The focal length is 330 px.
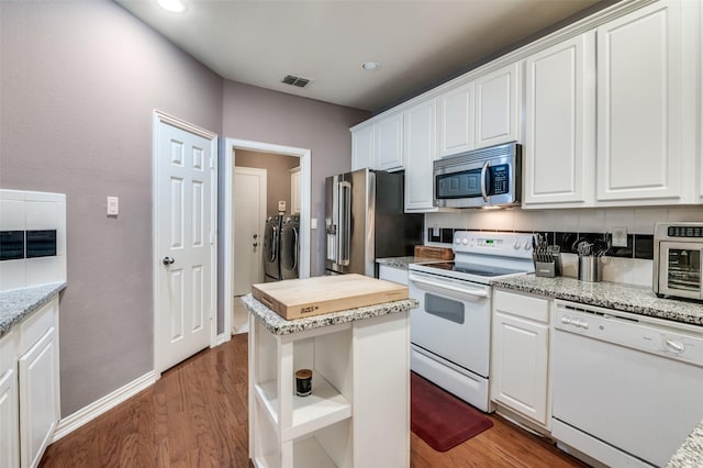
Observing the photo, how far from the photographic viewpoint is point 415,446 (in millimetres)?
1821

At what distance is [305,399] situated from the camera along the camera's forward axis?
134 cm

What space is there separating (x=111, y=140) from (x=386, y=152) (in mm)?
2359

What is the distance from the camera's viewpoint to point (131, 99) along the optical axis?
227 centimetres

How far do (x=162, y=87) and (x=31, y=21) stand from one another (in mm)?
849

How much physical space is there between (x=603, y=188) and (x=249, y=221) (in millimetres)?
4569

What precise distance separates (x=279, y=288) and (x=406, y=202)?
2100 mm

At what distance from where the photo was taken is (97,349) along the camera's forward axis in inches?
82.0

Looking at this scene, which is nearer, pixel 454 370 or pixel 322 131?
pixel 454 370

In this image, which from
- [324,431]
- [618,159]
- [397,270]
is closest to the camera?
[324,431]

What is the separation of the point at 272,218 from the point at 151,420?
3313 millimetres

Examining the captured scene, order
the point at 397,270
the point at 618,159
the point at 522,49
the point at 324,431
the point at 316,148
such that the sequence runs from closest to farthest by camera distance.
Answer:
the point at 324,431, the point at 618,159, the point at 522,49, the point at 397,270, the point at 316,148

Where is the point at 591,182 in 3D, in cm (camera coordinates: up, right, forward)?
(30, 141, 191)

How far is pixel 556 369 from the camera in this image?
1.75 meters

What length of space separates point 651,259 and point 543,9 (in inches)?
69.3

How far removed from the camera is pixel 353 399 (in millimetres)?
1293

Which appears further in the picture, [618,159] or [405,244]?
[405,244]

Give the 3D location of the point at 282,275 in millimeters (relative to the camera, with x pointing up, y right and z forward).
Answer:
(-606, -1009, 4789)

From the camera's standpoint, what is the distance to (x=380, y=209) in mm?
3162

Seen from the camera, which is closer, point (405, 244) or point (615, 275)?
point (615, 275)

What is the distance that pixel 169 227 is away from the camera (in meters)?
2.64

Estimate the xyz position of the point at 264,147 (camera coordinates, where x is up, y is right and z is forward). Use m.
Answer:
(0.93, -0.94, 3.52)

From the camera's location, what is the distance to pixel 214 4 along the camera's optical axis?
2.18 meters
